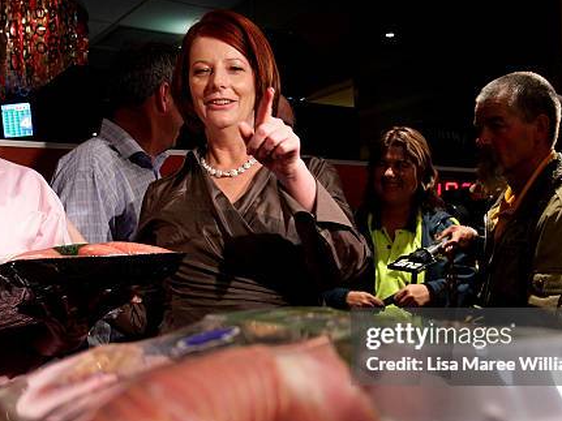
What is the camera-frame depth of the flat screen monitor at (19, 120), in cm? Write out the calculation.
Opposite edges: (16, 103), (16, 138)
Physical size across the line of sight ≈ 16.5 cm
Size in the image = 138 − 103 = 35 px
Focal length ≈ 640 px
Distance from the camera = focal length × physical size / size in the image = 640 × 16.5 / 35 = 301.7 cm
